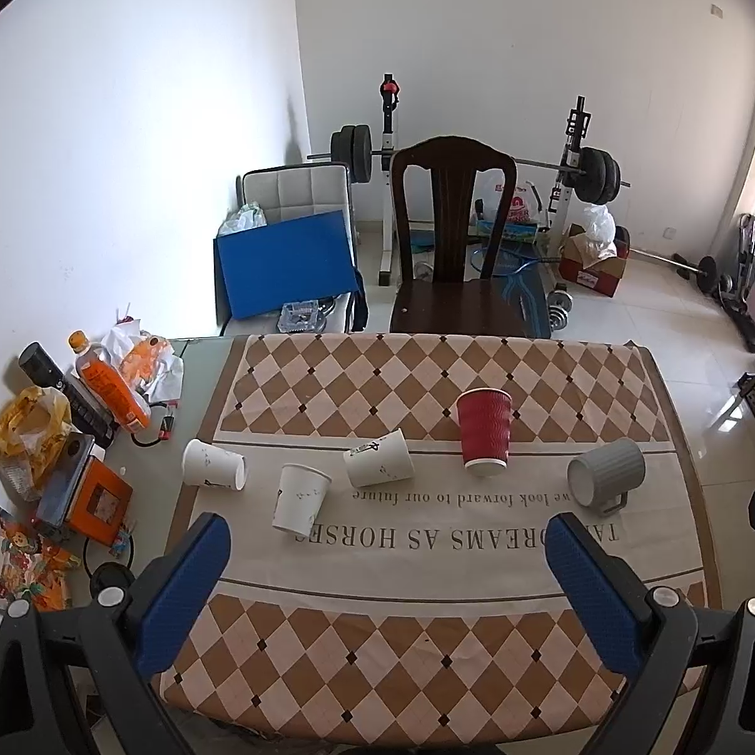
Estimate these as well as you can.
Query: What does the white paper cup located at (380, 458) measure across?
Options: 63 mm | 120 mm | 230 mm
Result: 63 mm
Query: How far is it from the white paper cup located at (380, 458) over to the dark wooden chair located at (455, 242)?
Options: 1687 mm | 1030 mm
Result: 1030 mm
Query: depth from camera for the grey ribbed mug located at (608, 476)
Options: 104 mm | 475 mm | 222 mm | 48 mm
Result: 475 mm
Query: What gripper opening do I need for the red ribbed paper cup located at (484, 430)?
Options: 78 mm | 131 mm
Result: 78 mm
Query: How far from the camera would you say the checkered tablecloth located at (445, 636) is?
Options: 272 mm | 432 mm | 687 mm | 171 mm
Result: 432 mm
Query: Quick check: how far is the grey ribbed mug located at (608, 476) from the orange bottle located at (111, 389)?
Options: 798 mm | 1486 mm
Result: 798 mm
